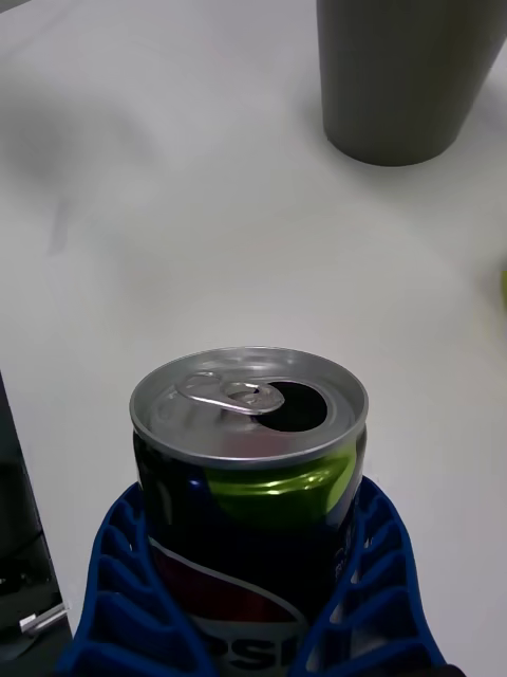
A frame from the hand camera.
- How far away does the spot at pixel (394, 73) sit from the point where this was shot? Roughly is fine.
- Roughly 356 millimetres from the viewpoint.
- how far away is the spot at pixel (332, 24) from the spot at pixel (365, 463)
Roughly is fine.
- It comes to 373 millimetres.
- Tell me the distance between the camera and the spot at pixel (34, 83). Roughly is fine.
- It's about 584 millimetres away.
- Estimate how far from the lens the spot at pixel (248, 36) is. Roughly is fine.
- Around 581 millimetres.
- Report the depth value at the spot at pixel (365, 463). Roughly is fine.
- 317 millimetres, roughly.
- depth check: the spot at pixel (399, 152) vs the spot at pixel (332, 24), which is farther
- The spot at pixel (399, 152) lies farther out.
